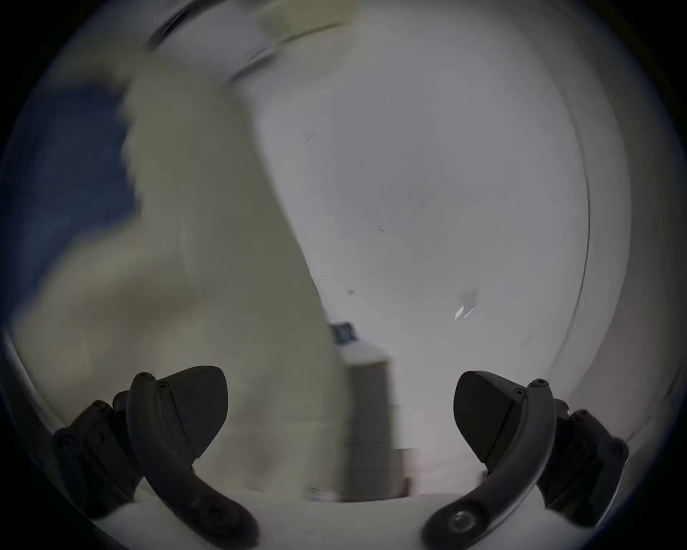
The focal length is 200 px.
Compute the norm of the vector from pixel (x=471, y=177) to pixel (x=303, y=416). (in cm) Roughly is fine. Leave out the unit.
145
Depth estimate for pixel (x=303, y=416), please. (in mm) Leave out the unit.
613
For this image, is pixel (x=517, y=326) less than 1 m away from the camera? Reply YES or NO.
NO
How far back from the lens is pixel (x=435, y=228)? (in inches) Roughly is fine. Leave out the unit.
43
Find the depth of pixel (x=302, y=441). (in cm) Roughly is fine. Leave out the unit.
55
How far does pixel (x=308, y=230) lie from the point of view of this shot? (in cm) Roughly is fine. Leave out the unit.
110
